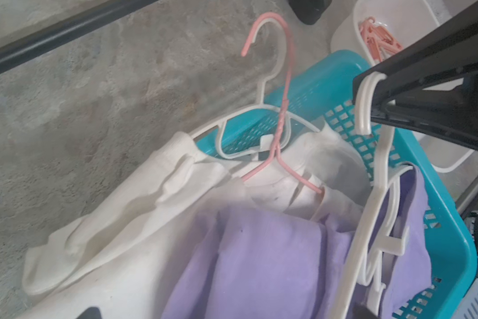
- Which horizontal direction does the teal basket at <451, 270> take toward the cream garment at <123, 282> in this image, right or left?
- left
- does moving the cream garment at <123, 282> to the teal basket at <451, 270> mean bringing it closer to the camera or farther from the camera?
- farther
